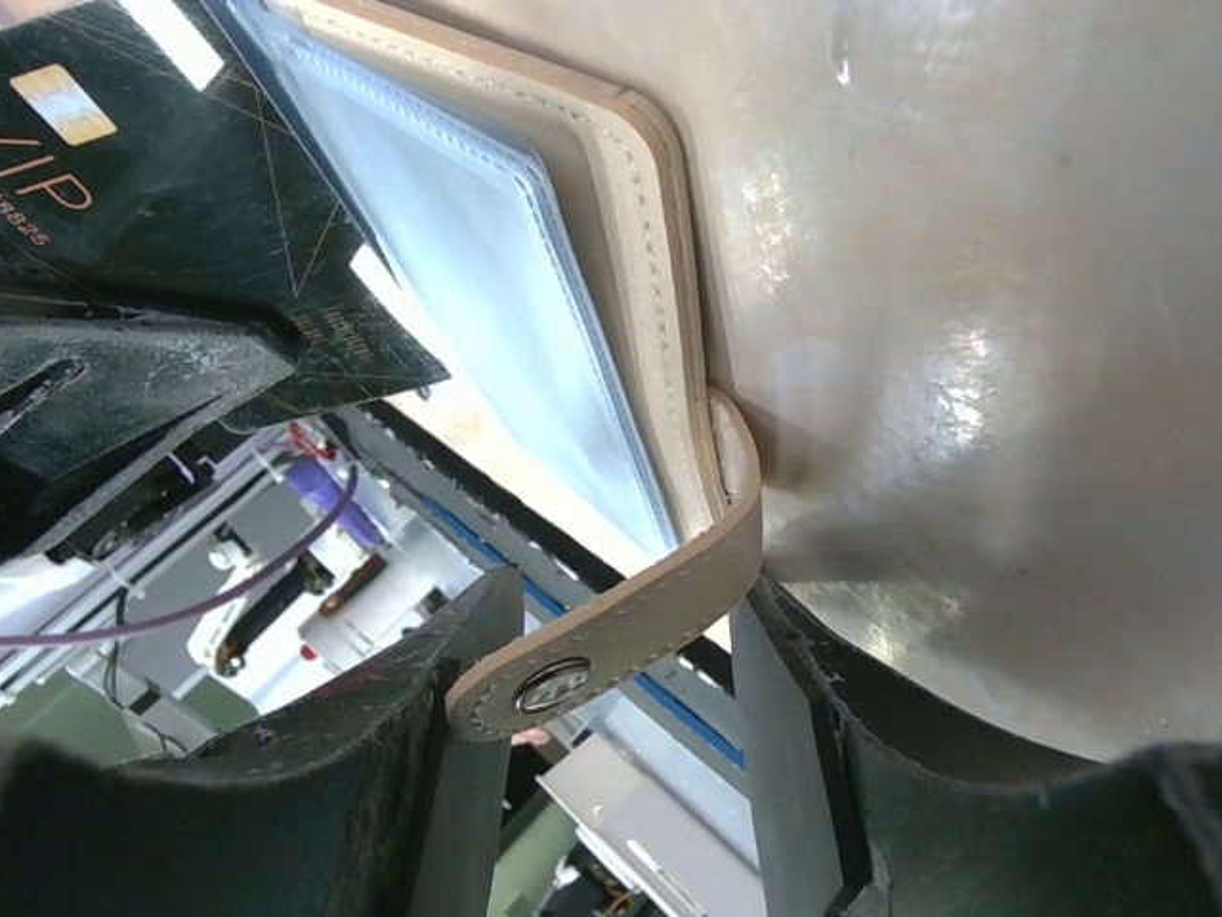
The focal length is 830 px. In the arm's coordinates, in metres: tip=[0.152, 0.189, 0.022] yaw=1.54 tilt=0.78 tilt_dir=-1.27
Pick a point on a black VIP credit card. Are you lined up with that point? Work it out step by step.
Black VIP credit card: pixel (94, 123)
Where the gripper would land if lowered straight down: (660, 545)
Gap right in the picture ~ -0.094 m
Gap up in the picture ~ 0.055 m
Picture right, in the arm's axes = (cos(yaw), sin(yaw)) = (cos(1.54), sin(1.54)) = (0.031, 1.000)
Picture up, in the arm's axes = (-sin(yaw), cos(yaw)) = (-1.000, 0.031)
Move = gap right * picture right + gap up * picture up = -0.094 * (0.031, 1.000) + 0.055 * (-1.000, 0.031) = (-0.058, -0.092) m
Target = tip + move = (0.152, 0.189) + (-0.058, -0.092) = (0.094, 0.097) m
Length of the move = sqrt((-0.058)**2 + (-0.092)**2) = 0.109 m
Lined up (within 0.02 m)? 0.109 >= 0.02, so no
